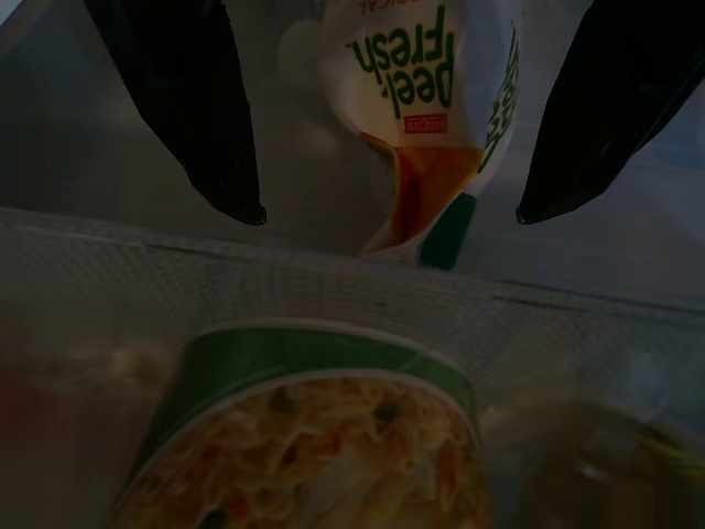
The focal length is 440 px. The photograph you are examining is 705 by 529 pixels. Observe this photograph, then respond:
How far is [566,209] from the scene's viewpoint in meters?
0.09
